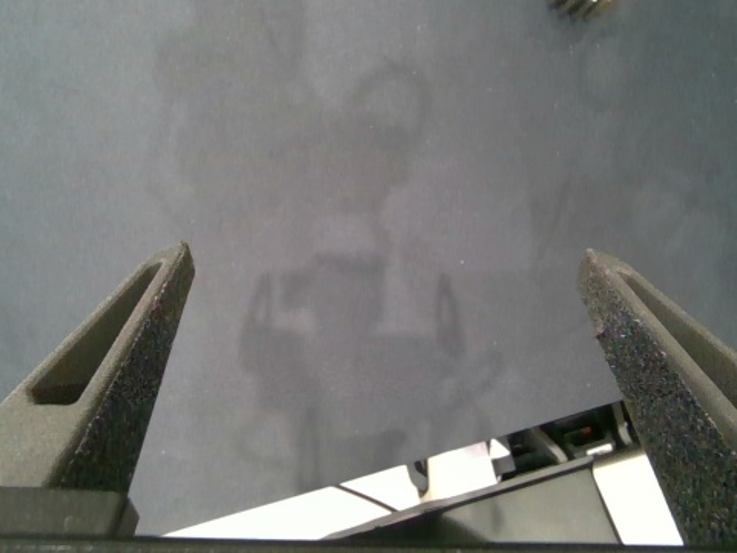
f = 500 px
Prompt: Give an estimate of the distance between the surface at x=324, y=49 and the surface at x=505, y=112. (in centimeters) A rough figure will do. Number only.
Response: 11

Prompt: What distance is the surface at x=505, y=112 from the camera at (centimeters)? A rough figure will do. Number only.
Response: 30

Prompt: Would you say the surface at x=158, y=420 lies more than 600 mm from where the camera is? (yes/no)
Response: no

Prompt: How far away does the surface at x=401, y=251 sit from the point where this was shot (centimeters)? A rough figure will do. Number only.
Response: 30

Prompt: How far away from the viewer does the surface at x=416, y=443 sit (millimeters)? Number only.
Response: 311

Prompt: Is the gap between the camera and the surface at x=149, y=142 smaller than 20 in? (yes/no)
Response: yes

